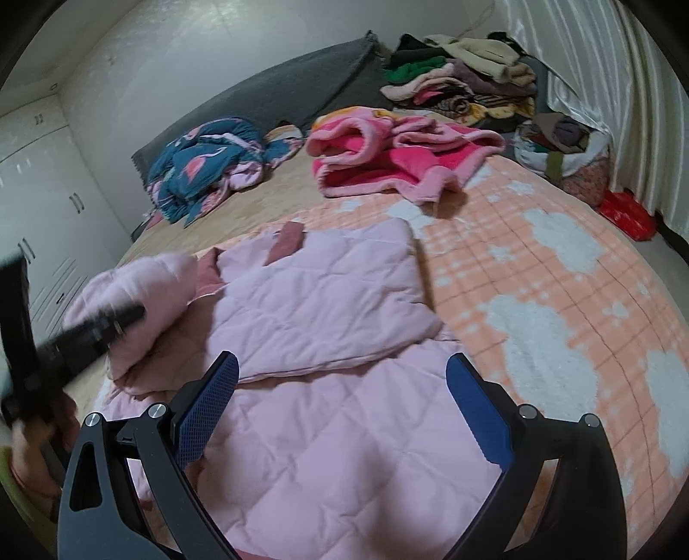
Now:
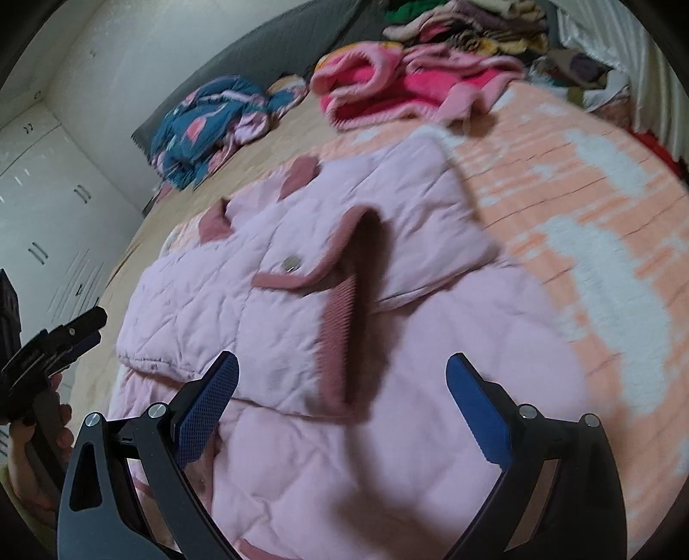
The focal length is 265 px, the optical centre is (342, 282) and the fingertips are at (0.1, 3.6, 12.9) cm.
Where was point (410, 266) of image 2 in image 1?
[365, 338]
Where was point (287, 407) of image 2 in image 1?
[263, 435]
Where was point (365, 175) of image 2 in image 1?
[341, 254]
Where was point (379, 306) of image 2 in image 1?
[336, 364]
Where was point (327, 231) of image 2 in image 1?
[303, 302]
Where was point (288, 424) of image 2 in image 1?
[263, 448]
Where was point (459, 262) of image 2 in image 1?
[404, 337]
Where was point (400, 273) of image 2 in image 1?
[356, 343]
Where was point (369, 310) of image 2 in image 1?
[328, 366]
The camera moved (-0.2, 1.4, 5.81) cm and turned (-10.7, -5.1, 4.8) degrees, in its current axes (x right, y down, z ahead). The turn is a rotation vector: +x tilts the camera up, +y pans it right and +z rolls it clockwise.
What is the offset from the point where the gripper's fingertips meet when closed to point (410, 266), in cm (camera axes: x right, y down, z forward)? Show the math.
Match in image 1: (365, 338)
Lens distortion: small
With the camera's turn undone = (365, 338) rotated by (10.7, 5.1, -4.8) degrees = (391, 285)
Disparity in x = 391 - 410 = -19 px
Pixels from centre = 391 - 342 = 49 px
Depth = (focal length * move right - pixels from centre * move ahead) / disparity = (265 * (-0.2) - 49 * 5.81) / (-19) = (-53 - 284.69) / (-19) = -337.69 / (-19) = 17.8 cm
Right of the camera ~ 4.7 cm
Down from the camera ~ -1.2 cm
Offset = (right, down, depth) - fingertips = (4.7, -1.2, 17.8) - (0.1, 3.6, 12.9) = (4.6, -4.8, 4.9) cm
Between the fingers? no
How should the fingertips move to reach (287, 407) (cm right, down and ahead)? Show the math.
Match in image 1: (263, 435)
Lens distortion: too large to triangulate
Estimated depth ~ 15.7 cm
Right of the camera ~ -3.6 cm
Down from the camera ~ 8.1 cm
Offset = (right, down, depth) - fingertips = (-3.6, 8.1, 15.7) - (0.1, 3.6, 12.9) = (-3.7, 4.5, 2.8) cm
Between the fingers? no
